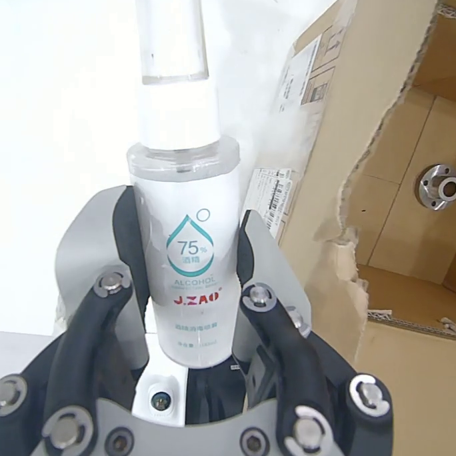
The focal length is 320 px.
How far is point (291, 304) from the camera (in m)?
0.093
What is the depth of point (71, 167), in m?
0.375
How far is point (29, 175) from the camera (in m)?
0.375
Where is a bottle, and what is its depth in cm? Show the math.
Location: (183, 168)
Edge pixels: (129, 170), (237, 168)
Size in the image = √((237 - 129)² + (170 - 168)²) = 108 px
Real size ≈ 3.7 cm
Depth = focal length · real size / size in the image = 320 · 3.7 / 108 = 11.0 cm
